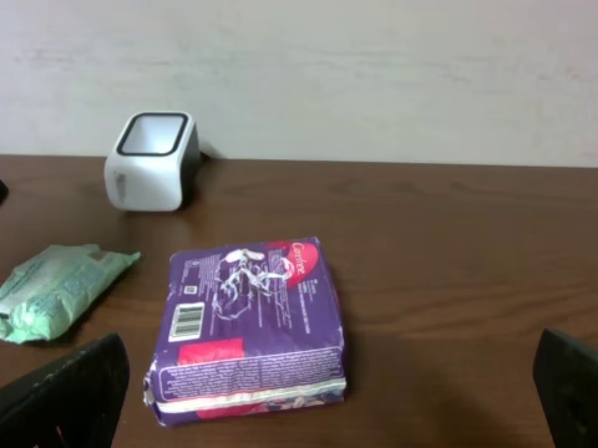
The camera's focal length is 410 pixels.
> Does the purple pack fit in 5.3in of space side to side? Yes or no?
Yes
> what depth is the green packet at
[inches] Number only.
12.3
